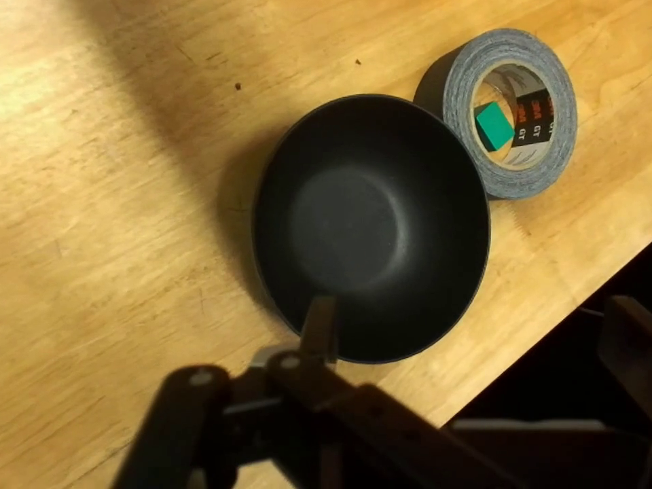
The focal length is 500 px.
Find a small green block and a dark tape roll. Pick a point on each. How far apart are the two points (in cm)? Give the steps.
Small green block: at (495, 130), depth: about 38.9 cm
Dark tape roll: at (504, 60), depth: about 37.1 cm
Gap across the image: about 4.8 cm
Depth gap = 38.9 - 37.1 = 1.8 cm
Distance = sqrt(gap across the image^2 + depth gap^2) = sqrt(4.8^2 + 1.8^2) = 5.1 cm
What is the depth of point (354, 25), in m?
0.372
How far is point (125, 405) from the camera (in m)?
0.323
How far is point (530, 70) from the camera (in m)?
0.383
